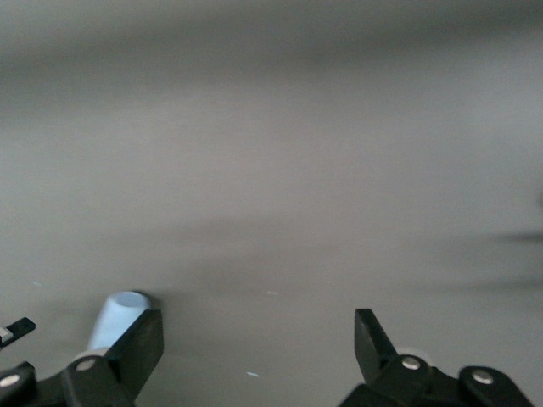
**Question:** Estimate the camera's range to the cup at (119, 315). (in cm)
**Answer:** 50.4 cm

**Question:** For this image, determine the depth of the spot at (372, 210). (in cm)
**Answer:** 43.6 cm

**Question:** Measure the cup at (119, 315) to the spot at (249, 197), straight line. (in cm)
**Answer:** 27.6 cm

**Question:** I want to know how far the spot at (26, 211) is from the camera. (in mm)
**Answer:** 545 mm

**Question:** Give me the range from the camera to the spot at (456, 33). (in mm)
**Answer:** 378 mm

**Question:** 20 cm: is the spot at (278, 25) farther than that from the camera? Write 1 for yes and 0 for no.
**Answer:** 1

